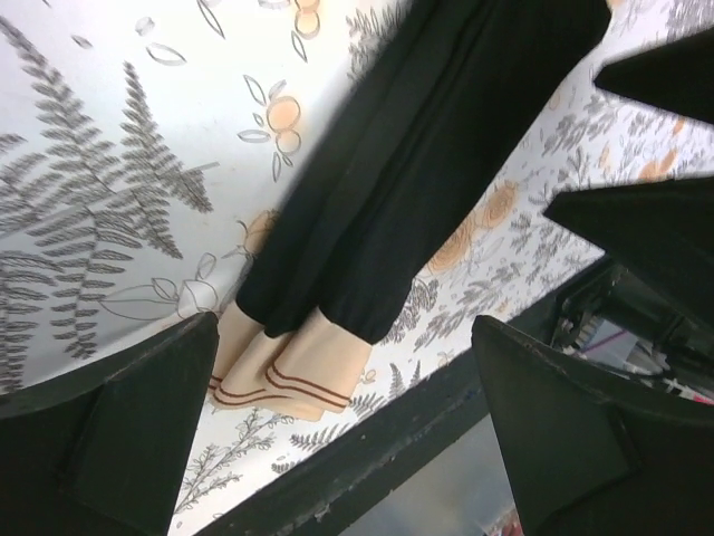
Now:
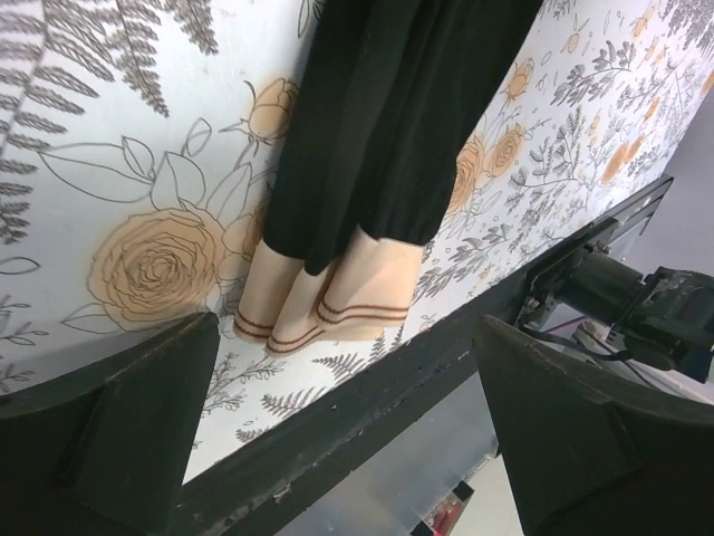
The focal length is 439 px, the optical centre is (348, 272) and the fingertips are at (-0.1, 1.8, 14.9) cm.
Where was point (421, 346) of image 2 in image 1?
[444, 378]
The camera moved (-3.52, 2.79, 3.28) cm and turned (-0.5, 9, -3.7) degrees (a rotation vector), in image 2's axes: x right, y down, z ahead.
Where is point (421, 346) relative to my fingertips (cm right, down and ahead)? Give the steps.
Same point in image 1: (444, 378)
Lens distortion: small
Without the rotation = (444, 378) rotated by (0.5, -9, 3.7) degrees = (367, 375)
Disparity in x = 367 - 421 = -54 px
Pixels from centre = 367 - 348 = 19 px
Depth = (focal length * move right - pixels from centre * move ahead) / disparity = (439 * (-3.52) - 19 * 3.28) / (-54) = (-1545.28 - 62.32) / (-54) = -1607.6 / (-54) = 29.8 cm
Right of the camera = (x - centre x) * depth / focal length = (421 - 348) * 29.8 / 439 = 5.0 cm
Down from the camera = (y - centre y) * depth / focal length = (346 - 272) * 29.8 / 439 = 5.0 cm
From the fingertips = (right, down, depth) - fingertips = (5.0, 5.0, 29.8) - (-0.1, 1.8, 14.9) = (5.1, 3.2, 14.9) cm
Between the fingers? no
